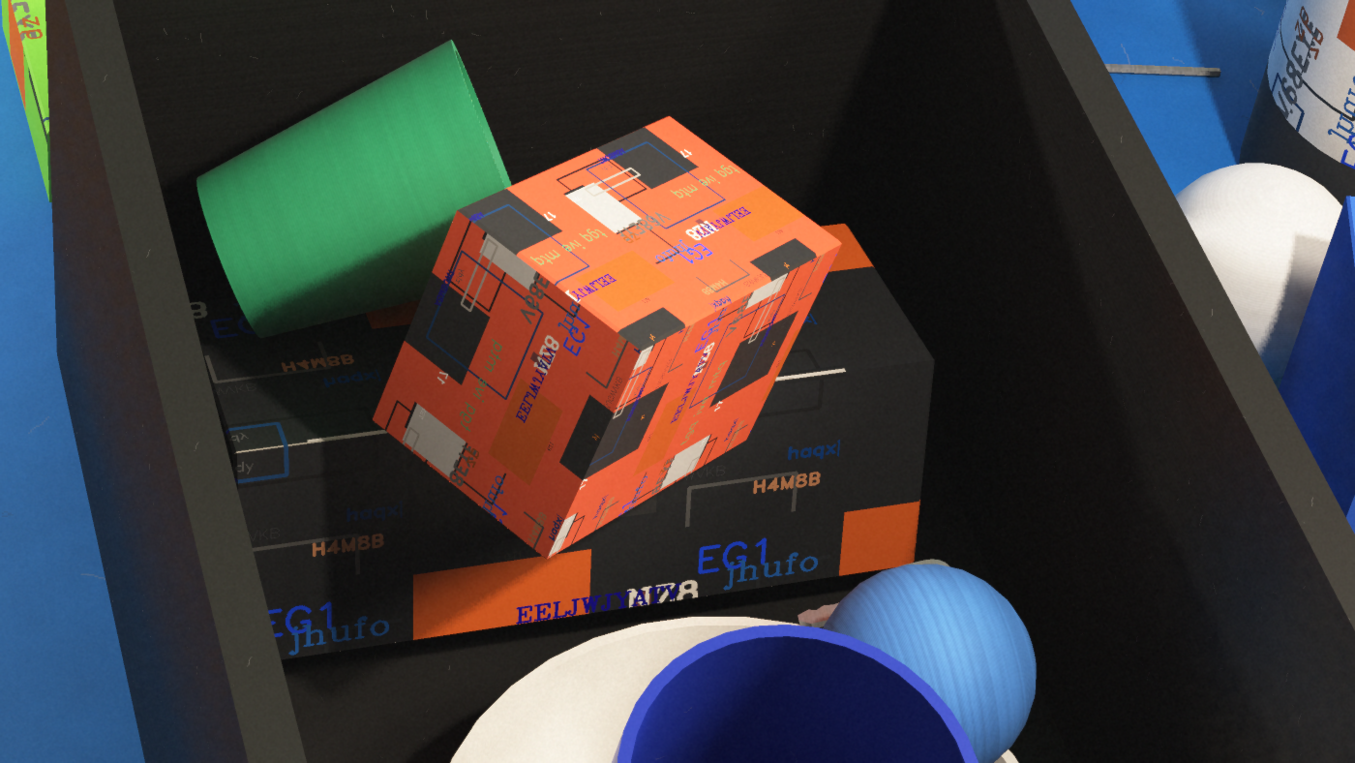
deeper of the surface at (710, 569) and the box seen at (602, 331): surface at (710, 569)
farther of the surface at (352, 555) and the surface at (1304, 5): surface at (1304, 5)
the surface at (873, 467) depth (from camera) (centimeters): 93.3
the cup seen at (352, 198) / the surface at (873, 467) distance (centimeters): 16.5
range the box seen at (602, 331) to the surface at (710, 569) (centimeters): 14.7
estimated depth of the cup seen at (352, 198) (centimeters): 87.7
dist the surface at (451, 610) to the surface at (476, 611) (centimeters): 0.7
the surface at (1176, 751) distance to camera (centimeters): 86.5
